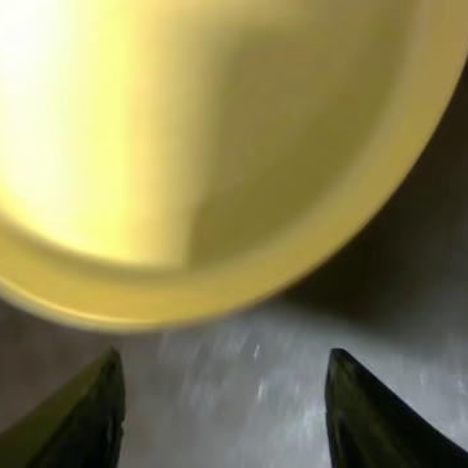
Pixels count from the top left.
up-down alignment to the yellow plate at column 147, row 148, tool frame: 4.0 cm up
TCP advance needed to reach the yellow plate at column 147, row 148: 6.1 cm
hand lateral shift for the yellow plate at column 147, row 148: 2.3 cm to the left
